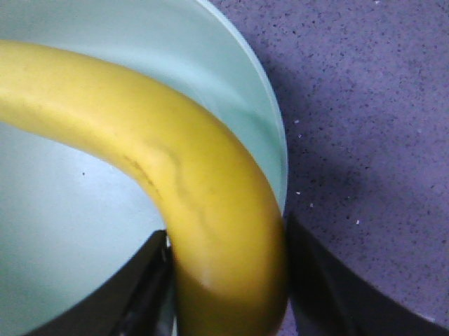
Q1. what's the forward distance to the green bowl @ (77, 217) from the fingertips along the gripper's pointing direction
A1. 0.11 meters.

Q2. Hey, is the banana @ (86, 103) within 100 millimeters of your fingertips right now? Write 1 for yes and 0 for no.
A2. 1

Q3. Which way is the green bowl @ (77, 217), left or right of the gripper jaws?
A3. I'm going with left.

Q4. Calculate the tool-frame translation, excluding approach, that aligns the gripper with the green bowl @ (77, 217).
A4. Shift 0.10 meters to the left and 0.05 meters down.

